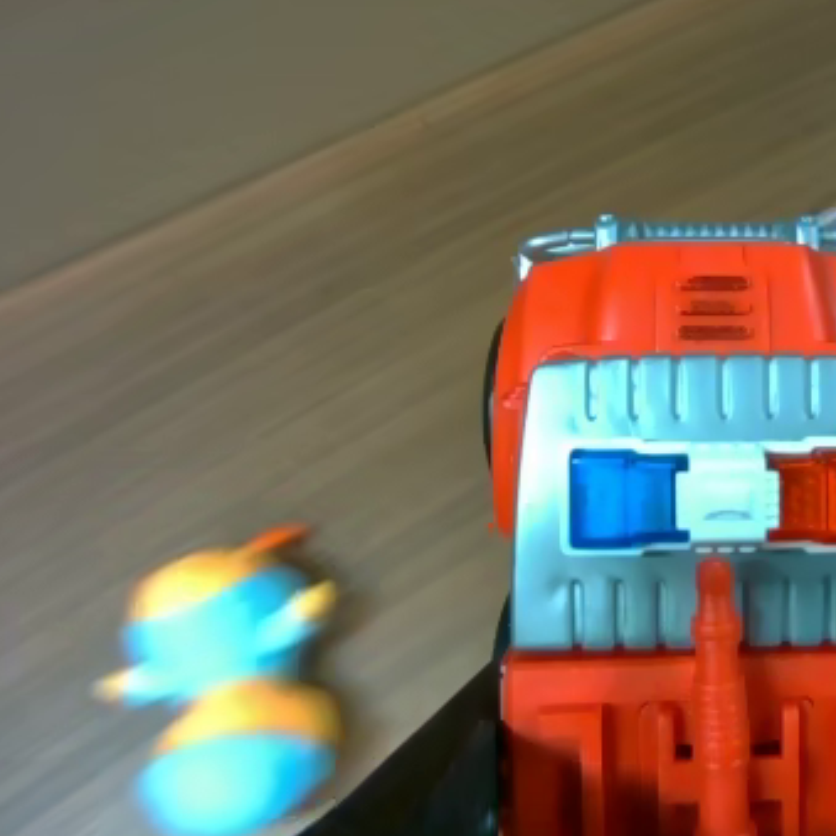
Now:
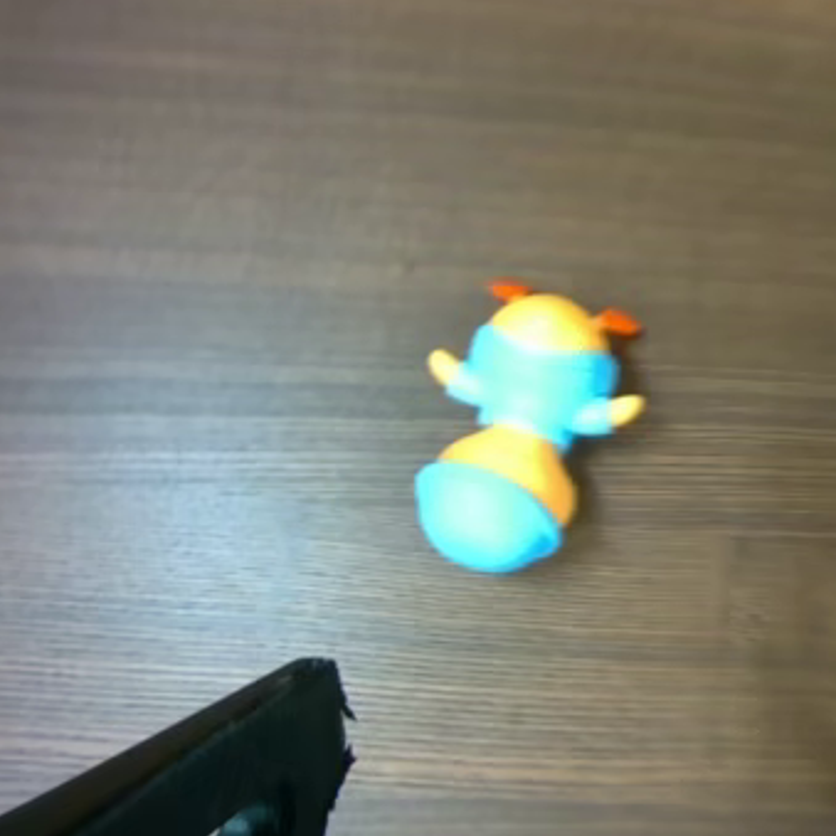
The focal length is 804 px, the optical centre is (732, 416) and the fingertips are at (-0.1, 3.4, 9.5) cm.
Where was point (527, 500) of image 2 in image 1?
[251, 741]
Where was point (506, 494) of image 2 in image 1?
[222, 751]
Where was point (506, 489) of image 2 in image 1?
[220, 746]
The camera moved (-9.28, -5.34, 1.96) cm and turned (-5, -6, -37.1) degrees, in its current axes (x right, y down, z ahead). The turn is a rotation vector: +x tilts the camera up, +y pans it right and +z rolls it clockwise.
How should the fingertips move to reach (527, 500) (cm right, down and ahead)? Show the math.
Same point in image 1: (251, 741)
Lens distortion: small
Without the rotation = (251, 741) rotated by (5, 6, 37.1) degrees = (292, 349)
Shift in x = 292 - 527 = -235 px
Pixels from centre = 292 - 732 = -440 px
Depth = (focal length × move right - pixels from centre × move ahead) / shift = (804 × (-9.28) - (-440) × 1.96) / (-235) = (-7461.12 - (-862.4)) / (-235) = -6598.72 / (-235) = 28.1 cm
Right of the camera = (x - centre x) × depth / focal length = (527 - 732) × 28.1 / 804 = -7.2 cm
Down from the camera = (y - centre y) × depth / focal length = (500 - 416) × 28.1 / 804 = 2.9 cm
Offset = (right, down, depth) - fingertips = (-7.2, 2.9, 28.1) - (-0.1, 3.4, 9.5) = (-7.1, -0.5, 18.6) cm
Between the fingers? no
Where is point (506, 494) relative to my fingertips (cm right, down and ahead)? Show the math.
Same point in image 1: (222, 751)
Lens distortion: small
Without the rotation = (222, 751) rotated by (5, 6, 37.1) degrees = (266, 341)
Shift in x = 266 - 506 = -240 px
Pixels from centre = 266 - 732 = -466 px
Depth = (focal length × move right - pixels from centre × move ahead) / shift = (804 × (-9.28) - (-466) × 1.96) / (-240) = (-7461.12 - (-913.36)) / (-240) = -6547.76 / (-240) = 27.3 cm
Right of the camera = (x - centre x) × depth / focal length = (506 - 732) × 27.3 / 804 = -7.7 cm
Down from the camera = (y - centre y) × depth / focal length = (494 - 416) × 27.3 / 804 = 2.6 cm
Offset = (right, down, depth) - fingertips = (-7.7, 2.6, 27.3) - (-0.1, 3.4, 9.5) = (-7.6, -0.8, 17.8) cm
Between the fingers? no
